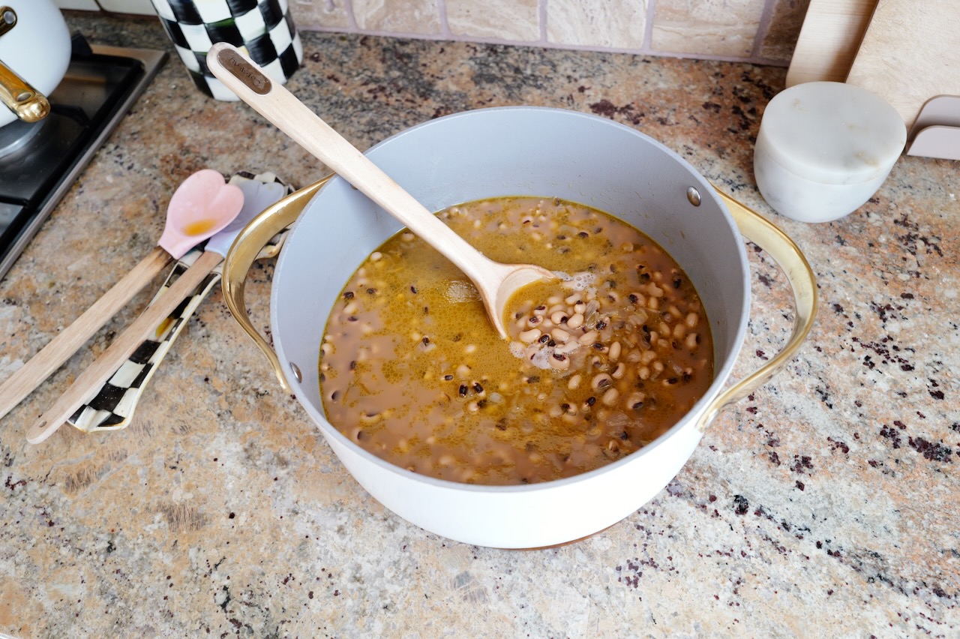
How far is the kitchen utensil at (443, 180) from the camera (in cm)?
48.3
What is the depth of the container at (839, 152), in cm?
58.0
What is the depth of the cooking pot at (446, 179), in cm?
48.3
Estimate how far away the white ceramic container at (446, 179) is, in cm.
48.3
